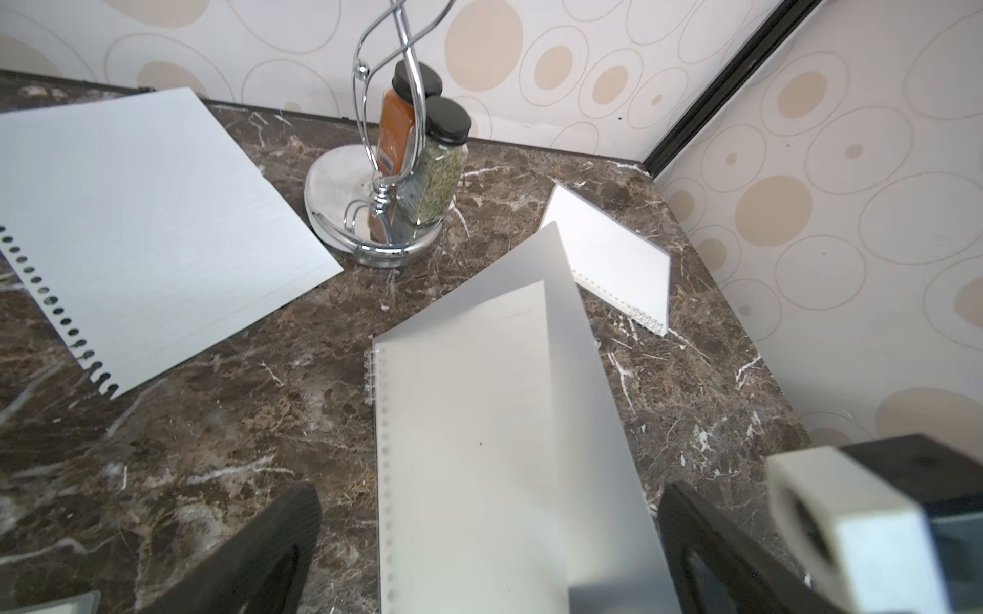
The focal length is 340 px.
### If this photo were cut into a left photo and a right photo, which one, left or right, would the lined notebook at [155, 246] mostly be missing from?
Right.

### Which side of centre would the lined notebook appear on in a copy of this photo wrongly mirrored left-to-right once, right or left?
Right.

